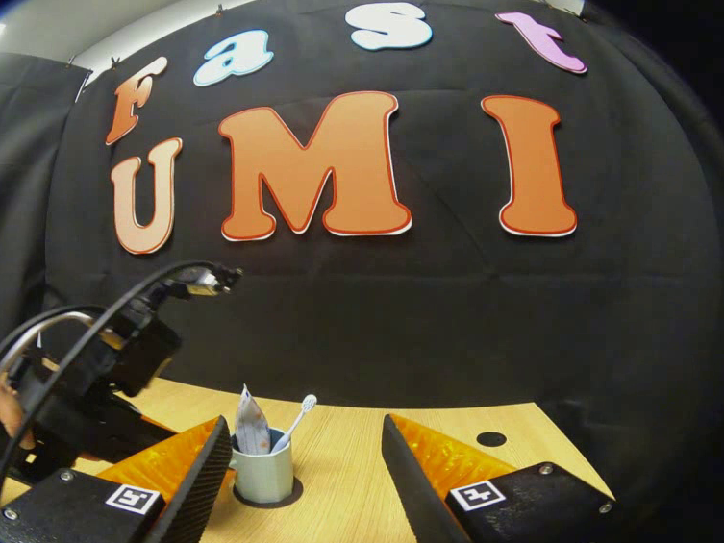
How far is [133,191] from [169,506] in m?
0.84

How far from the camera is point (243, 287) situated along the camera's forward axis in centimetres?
56.9

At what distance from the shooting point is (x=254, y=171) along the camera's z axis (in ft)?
1.75

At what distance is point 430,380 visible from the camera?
1.754 feet

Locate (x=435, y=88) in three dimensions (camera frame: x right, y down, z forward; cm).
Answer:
(15.2, -37.5, 46.1)

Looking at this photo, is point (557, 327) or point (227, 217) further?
point (227, 217)

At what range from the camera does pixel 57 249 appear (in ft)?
1.99

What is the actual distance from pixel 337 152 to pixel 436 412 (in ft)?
1.86

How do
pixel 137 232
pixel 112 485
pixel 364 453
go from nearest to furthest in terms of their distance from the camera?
pixel 112 485
pixel 364 453
pixel 137 232

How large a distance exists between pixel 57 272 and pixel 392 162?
101.1cm

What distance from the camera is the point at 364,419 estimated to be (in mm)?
523

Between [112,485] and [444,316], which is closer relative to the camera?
[112,485]

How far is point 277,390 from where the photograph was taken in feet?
1.97

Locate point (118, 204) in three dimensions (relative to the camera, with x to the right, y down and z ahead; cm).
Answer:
(-64.5, -22.7, 63.2)

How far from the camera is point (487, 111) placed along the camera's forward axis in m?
0.44

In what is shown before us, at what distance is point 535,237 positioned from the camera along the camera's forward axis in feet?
1.49

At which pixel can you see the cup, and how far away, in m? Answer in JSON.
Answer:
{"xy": [263, 475], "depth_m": 0.264}

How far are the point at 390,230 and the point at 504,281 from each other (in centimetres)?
21.2
